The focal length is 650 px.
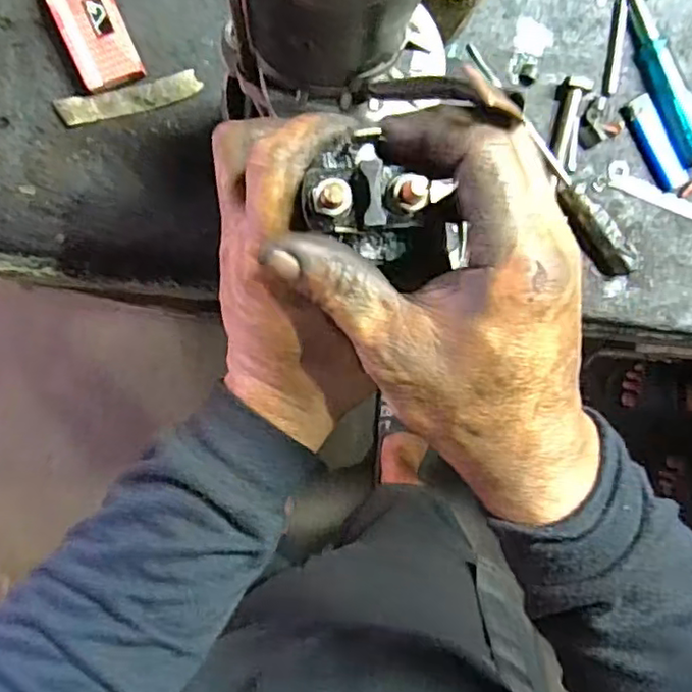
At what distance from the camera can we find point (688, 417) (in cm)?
132.6

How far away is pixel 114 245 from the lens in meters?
0.52

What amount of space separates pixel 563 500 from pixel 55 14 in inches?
17.67

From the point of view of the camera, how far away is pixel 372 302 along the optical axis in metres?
0.23

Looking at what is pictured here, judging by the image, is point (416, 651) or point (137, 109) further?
point (137, 109)

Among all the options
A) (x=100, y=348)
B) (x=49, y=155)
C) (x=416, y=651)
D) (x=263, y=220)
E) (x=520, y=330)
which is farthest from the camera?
(x=100, y=348)

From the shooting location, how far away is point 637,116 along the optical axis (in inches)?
19.49

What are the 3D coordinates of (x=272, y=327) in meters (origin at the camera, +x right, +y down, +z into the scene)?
(-0.030, -0.008, 0.270)

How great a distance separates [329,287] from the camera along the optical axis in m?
0.23

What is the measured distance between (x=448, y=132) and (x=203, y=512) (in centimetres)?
18.5

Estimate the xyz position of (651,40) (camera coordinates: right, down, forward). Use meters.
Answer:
(0.235, -0.235, 0.479)

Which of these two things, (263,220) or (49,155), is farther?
(49,155)

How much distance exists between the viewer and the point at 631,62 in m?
0.49

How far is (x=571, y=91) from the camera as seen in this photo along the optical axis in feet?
1.61

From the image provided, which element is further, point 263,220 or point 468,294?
point 263,220

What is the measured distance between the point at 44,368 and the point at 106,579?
3.547 ft

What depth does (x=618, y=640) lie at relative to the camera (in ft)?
0.84

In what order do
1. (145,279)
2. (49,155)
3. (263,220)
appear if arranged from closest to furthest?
(263,220) < (49,155) < (145,279)

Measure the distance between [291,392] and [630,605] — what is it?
6.27 inches

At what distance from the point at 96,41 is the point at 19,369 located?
3.027 ft

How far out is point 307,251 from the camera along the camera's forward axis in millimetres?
229

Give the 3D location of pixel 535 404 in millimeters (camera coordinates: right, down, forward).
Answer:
(68, 21, 231)

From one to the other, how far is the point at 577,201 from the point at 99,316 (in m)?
1.04
